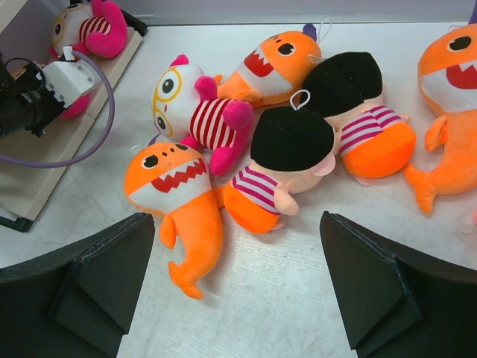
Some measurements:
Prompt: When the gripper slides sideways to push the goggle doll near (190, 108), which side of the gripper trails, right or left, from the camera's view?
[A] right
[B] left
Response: A

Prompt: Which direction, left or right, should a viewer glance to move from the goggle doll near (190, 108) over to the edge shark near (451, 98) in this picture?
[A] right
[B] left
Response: A

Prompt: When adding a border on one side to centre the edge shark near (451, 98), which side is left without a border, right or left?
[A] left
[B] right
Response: A

